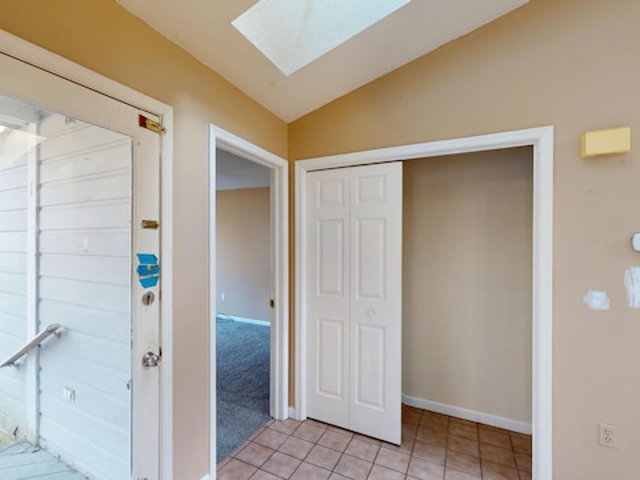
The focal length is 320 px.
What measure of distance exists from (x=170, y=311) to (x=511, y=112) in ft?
7.30

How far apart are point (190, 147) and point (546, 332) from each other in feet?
7.34

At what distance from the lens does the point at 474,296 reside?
272 cm

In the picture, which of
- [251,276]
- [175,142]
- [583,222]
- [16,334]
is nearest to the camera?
[16,334]

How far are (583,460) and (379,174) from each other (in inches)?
79.3

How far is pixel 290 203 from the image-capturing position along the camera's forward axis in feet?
8.56

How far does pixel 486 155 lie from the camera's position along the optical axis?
2.63 metres

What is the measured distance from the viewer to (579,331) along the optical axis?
1.86 m

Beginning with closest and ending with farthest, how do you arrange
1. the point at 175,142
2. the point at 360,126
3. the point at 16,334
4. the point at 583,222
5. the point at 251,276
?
the point at 16,334 < the point at 175,142 < the point at 583,222 < the point at 360,126 < the point at 251,276

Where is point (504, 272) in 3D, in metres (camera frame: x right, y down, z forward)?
(1.42, 0.25, 2.62)

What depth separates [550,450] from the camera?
1.90 meters

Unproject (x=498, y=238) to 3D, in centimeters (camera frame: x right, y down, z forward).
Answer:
(138, -2, 263)

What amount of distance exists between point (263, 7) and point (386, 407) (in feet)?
8.70

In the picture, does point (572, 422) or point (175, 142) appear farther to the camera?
point (572, 422)

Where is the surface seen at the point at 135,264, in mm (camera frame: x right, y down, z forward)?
(-855, 112, 1382)

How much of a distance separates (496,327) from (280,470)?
76.0 inches

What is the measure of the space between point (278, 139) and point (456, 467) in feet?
8.59

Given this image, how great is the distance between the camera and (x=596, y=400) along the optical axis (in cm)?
182

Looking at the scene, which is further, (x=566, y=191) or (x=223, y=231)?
(x=223, y=231)

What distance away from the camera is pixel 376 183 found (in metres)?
2.37

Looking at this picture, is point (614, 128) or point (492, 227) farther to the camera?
point (492, 227)

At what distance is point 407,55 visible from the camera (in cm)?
215

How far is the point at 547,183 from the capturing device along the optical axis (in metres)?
1.90
